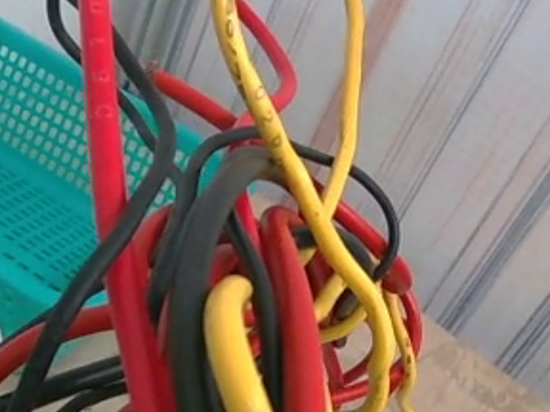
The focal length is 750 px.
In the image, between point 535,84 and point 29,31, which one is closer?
point 535,84

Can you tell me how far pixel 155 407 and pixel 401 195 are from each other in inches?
29.52

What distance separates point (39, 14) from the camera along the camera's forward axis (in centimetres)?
83.5

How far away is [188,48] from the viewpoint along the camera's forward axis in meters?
0.904

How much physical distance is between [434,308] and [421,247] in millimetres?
70

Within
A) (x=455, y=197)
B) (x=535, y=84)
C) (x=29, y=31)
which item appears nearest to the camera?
(x=535, y=84)

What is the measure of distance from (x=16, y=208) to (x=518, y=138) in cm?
46.9

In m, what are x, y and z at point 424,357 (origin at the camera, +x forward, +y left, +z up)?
(0.681, -0.137, -0.140)

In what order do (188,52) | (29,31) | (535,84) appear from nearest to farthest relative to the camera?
(535,84) < (29,31) < (188,52)

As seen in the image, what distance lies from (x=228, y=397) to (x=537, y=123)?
0.703m

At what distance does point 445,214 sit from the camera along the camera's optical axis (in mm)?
785

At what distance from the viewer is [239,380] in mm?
70

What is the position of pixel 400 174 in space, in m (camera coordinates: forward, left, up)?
(0.802, -0.132, 0.032)

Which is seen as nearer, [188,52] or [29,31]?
[29,31]

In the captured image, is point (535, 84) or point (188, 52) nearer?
point (535, 84)

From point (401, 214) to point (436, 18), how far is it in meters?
0.204

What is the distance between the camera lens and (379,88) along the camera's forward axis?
0.792m

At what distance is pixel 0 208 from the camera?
2.002 feet

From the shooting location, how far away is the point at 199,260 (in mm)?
82

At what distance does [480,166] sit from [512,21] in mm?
140

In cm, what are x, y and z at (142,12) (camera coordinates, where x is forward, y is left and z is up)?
(91.1, 16.1, 23.3)

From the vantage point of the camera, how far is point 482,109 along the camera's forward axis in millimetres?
743

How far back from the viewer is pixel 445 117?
76.2 cm
